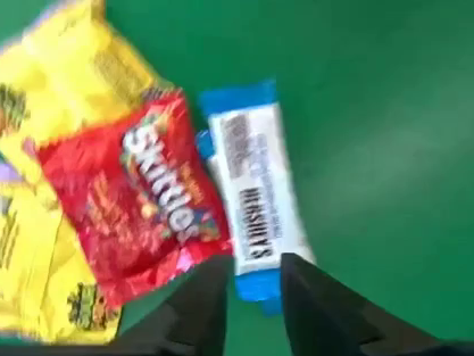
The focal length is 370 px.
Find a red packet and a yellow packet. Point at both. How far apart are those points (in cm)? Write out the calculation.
Red packet: at (124, 171), depth: about 16.6 cm
Yellow packet: at (66, 79), depth: about 16.9 cm
Offset in the image plane: about 5.1 cm
Depth offset = 16.9 - 16.6 = 0.3 cm
Straight-line distance = sqrt(offset in the image plane^2 + depth offset^2) = sqrt(5.1^2 + 0.3^2) = 5.1 cm
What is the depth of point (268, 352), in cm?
18.3
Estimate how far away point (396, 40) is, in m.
0.179
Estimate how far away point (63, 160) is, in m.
0.168
